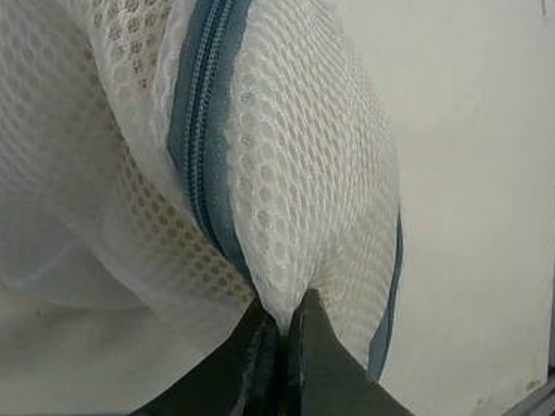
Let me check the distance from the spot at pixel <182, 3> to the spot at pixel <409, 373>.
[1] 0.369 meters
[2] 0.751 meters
1

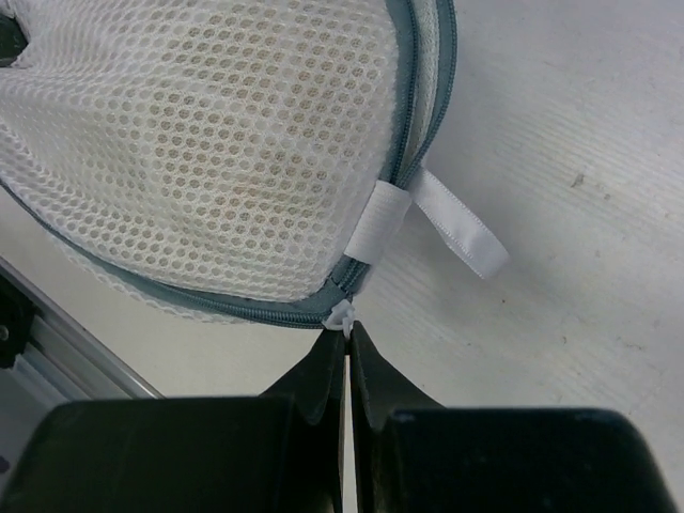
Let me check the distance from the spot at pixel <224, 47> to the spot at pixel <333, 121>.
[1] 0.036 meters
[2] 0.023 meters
1

